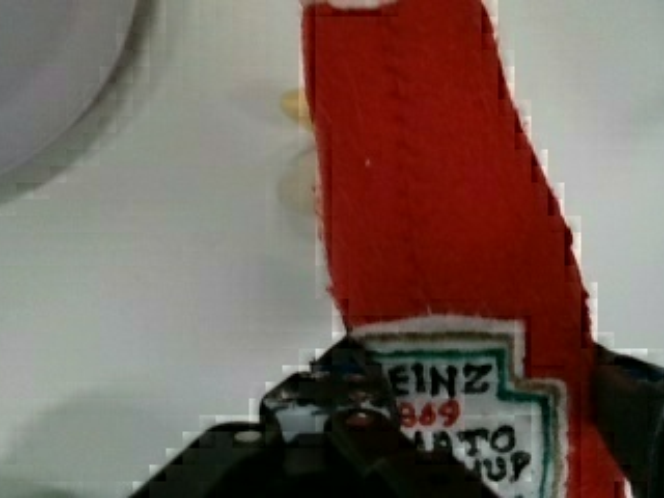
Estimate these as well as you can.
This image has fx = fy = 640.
- Please give distance of the surface at (515,152) from the surface at (463,185). Give it in metres.
- The actual distance between the surface at (515,152) and the surface at (463,185) is close to 0.016 m.
- Please give distance of the surface at (146,84) from the surface at (308,438). Give it in metres.
- The actual distance between the surface at (146,84) and the surface at (308,438) is close to 0.270 m.
- Please give distance of the surface at (521,198) from the surface at (81,94). Give it in metres.
- The actual distance between the surface at (521,198) and the surface at (81,94) is close to 0.251 m.
- Who's farther from the camera here, the surface at (521,198) or the surface at (86,355)?
- Of the surface at (521,198) and the surface at (86,355), the more remote from the camera is the surface at (86,355).
- Is the surface at (308,438) less than 0.24 m from the camera?
- yes
- Estimate how far from the lens the surface at (146,84) is. Give it in metres.
- Along the camera's viewing axis, the surface at (146,84) is 0.336 m out.
- Please tell me the depth of the surface at (81,94) as seen from the camera. Give it in metres.
- The distance between the lens and the surface at (81,94) is 0.328 m.
- How far from the camera would you say the surface at (463,185) is, in metres?
- The depth at the surface at (463,185) is 0.161 m.
